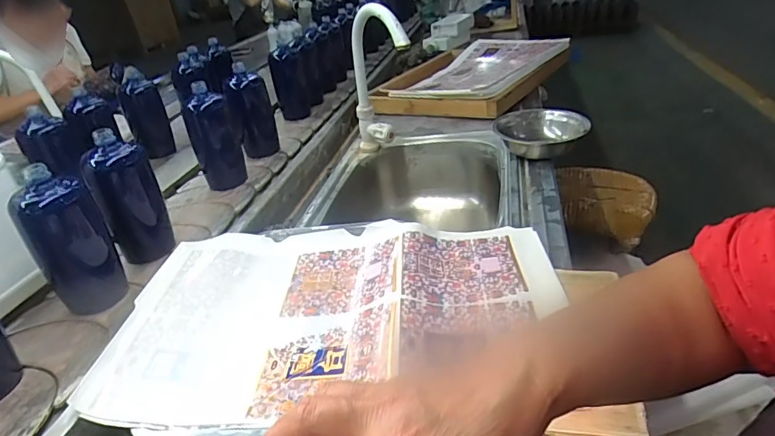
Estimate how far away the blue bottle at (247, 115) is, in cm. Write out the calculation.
Edge pixels: (235, 62), (269, 156)
Physical size ≈ 20.9 cm
Apparent size = sqrt((269 - 235)^2 + (156 - 62)^2) = 100 px
Focal length ≈ 470 px
Depth = focal length * physical size / apparent size = 470 * 20.9 / 100 = 98.2 cm
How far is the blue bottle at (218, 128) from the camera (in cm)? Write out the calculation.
Edge pixels: (194, 81), (230, 189)
Physical size ≈ 21.3 cm
Apparent size = sqrt((230 - 194)^2 + (189 - 81)^2) = 114 px
Depth = focal length * physical size / apparent size = 470 * 21.3 / 114 = 87.8 cm
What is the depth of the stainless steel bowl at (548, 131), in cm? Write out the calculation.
Edge pixels: (492, 127), (591, 127)
Physical size ≈ 18.1 cm
Apparent size = 591 - 492 = 99 px
Depth = focal length * physical size / apparent size = 470 * 18.1 / 99 = 85.9 cm
